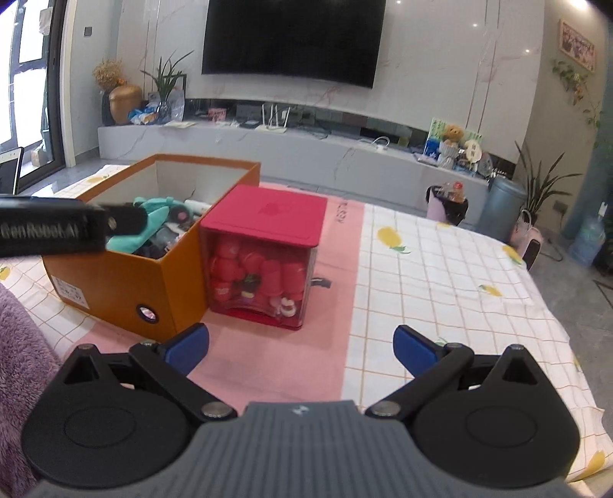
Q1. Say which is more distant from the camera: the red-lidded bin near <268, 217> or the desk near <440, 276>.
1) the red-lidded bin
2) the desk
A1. 2) the desk

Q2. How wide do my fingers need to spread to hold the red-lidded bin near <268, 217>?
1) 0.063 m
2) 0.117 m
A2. 2) 0.117 m

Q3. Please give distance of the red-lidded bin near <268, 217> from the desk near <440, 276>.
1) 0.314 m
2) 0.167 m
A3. 1) 0.314 m

